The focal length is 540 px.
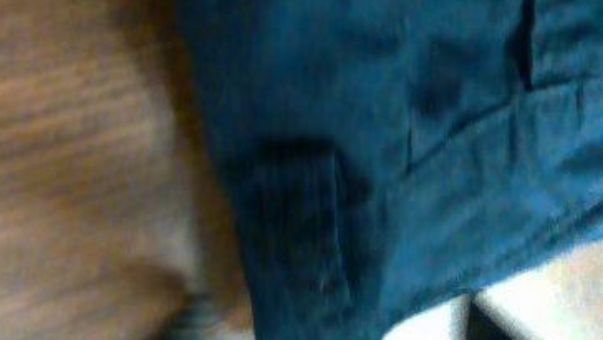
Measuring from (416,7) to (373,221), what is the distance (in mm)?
37

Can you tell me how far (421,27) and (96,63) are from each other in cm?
5.0

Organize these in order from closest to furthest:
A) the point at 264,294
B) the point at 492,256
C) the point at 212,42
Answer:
the point at 212,42
the point at 264,294
the point at 492,256

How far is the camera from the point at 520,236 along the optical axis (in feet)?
0.397

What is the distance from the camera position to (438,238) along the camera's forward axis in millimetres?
107

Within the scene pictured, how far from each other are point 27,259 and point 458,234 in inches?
3.03

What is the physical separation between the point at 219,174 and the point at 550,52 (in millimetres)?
68

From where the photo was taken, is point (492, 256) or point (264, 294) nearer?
point (264, 294)

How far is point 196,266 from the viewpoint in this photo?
9.8 cm

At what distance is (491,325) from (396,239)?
26mm

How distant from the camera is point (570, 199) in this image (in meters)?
0.123

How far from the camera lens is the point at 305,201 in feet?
0.287

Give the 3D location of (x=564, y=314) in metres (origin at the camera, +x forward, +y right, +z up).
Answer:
(0.186, 0.092, -0.050)

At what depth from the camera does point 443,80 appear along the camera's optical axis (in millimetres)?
94

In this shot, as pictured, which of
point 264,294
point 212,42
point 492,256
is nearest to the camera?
point 212,42

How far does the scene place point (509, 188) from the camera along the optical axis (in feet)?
0.363

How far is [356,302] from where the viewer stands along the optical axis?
9.9cm

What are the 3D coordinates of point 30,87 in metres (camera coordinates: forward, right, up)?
(0.071, -0.035, 0.011)

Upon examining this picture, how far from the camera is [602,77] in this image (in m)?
0.108

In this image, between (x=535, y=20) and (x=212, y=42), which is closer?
(x=212, y=42)

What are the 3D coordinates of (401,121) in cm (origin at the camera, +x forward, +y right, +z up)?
(9.1, 1.7, 0.8)

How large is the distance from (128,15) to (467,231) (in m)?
0.077
